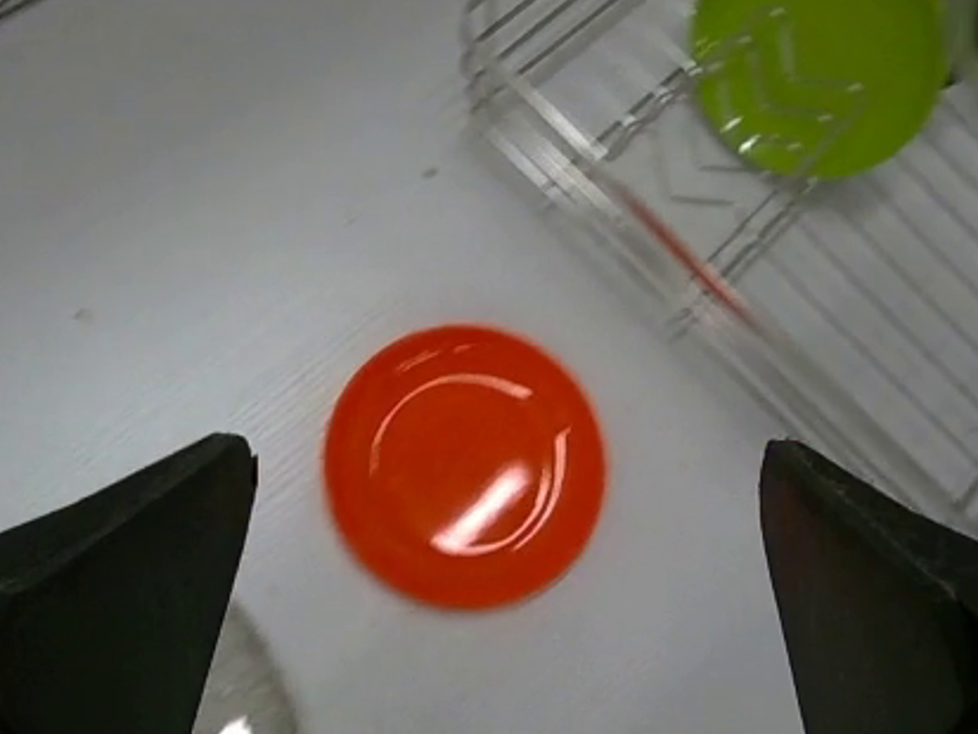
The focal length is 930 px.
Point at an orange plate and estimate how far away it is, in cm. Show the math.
Pixel: (465, 451)
Endpoints: (465, 325), (465, 607)
Apparent span = 607 - 325 = 282 px
Real span ≈ 15.0 cm
Distance = focal length × real span / apparent span = 930 × 15.0 / 282 = 49.5 cm
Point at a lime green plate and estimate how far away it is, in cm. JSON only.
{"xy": [818, 15], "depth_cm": 52.3}
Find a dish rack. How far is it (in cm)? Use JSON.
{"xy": [969, 335], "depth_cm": 59.5}
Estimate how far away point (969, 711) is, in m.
0.076
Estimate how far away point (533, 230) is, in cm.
55.3
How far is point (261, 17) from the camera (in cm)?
55.4
